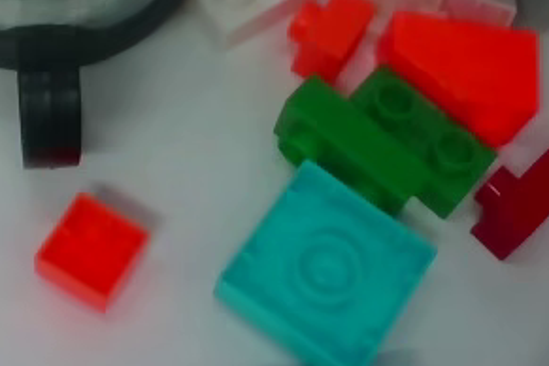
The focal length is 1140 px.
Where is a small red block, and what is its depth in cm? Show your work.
Pixel: (91, 249)
Opposite edges: (67, 289), (116, 211)
Span in the image = √((116 − 67)² + (289 − 211)²) = 92 px
Physical span ≈ 1.7 cm
Depth = focal length × physical span ÷ span in the image = 1140 × 1.7 ÷ 92 = 21.1 cm
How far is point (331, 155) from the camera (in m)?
0.227
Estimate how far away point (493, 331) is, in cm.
22.8
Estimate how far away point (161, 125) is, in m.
0.235
